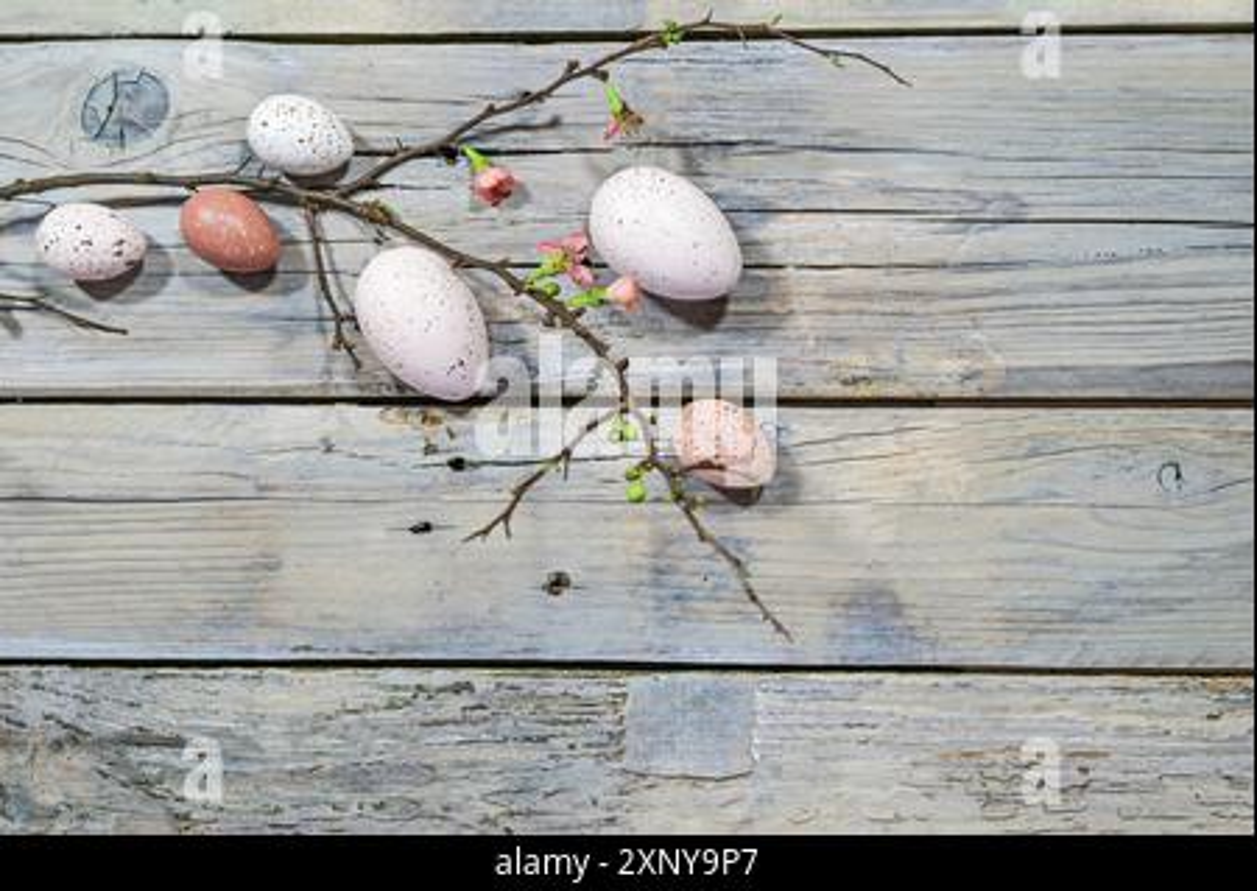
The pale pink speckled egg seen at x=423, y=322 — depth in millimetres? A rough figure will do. 738mm.
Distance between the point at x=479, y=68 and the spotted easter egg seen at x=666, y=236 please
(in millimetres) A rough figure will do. 102mm.
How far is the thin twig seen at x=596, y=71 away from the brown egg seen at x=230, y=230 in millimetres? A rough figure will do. 138mm.
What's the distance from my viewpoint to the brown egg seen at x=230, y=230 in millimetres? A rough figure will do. 751mm.
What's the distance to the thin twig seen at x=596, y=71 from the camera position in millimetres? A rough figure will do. 767mm.
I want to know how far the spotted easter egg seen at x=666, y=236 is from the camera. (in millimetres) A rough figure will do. 739mm.
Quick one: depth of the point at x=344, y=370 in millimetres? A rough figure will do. 780mm.
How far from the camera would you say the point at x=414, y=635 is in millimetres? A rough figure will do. 782mm.
